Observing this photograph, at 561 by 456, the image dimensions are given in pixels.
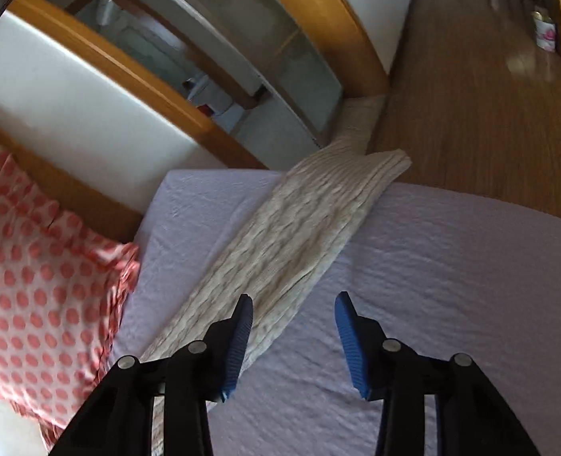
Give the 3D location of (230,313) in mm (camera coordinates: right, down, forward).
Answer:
(-44, 74, 203)

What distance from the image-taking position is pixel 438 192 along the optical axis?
5.43 inches

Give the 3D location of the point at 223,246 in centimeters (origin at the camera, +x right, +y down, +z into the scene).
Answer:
(-6.0, 1.9, 25.1)

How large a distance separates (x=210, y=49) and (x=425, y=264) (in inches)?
52.83

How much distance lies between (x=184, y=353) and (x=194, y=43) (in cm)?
135.6

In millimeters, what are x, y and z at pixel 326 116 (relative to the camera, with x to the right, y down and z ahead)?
(178, -451, 911)

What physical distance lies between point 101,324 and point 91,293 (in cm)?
5.4

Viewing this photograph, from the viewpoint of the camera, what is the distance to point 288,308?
169mm

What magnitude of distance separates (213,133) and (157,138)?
12.8 centimetres

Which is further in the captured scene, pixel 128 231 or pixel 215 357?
pixel 128 231

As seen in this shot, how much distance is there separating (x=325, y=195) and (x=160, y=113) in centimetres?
42.3

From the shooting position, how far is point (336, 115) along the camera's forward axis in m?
0.91

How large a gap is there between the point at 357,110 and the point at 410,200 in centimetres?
85.4

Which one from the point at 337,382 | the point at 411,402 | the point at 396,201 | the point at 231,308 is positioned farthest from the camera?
the point at 231,308

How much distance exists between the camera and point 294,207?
0.690ft

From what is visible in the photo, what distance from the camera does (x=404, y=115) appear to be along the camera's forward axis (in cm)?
71.6

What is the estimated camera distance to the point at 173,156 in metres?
0.47

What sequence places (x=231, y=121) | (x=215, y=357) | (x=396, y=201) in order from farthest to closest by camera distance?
(x=231, y=121) > (x=396, y=201) > (x=215, y=357)

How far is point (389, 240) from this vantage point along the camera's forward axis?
0.484 feet

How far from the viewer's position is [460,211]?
0.403ft

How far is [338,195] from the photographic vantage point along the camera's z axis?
0.18 m

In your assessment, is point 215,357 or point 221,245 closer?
point 215,357

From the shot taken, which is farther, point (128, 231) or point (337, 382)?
point (128, 231)
